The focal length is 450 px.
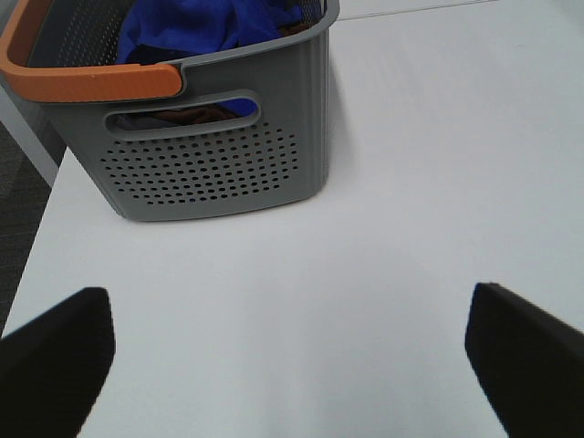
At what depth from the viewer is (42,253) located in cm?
45.7

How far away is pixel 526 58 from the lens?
588 millimetres

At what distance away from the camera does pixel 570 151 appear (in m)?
0.481

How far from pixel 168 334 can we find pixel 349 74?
0.399 m

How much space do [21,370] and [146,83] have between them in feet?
0.862

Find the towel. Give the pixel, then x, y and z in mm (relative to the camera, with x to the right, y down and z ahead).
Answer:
[205,26], at (-103, -211, 553)

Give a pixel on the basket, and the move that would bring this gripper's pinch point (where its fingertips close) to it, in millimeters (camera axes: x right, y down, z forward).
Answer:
[220, 168], offset (-63, -59, 284)

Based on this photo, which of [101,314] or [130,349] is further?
[130,349]

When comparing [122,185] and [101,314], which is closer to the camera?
[101,314]

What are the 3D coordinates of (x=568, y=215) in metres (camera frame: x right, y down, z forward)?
(0.263, 0.016, 0.430)

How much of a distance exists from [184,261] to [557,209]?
0.362 meters

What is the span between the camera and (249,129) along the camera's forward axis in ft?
1.227

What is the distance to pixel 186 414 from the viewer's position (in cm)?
34.6

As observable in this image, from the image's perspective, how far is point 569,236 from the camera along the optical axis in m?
0.415

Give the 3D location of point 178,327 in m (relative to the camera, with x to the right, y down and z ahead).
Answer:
(-0.097, 0.111, 0.393)

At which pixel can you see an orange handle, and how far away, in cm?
[87,81], 31.3 cm

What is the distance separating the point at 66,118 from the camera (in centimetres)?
34.8

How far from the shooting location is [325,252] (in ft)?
1.403

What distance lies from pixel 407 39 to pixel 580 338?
617 millimetres

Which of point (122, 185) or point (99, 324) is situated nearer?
point (99, 324)
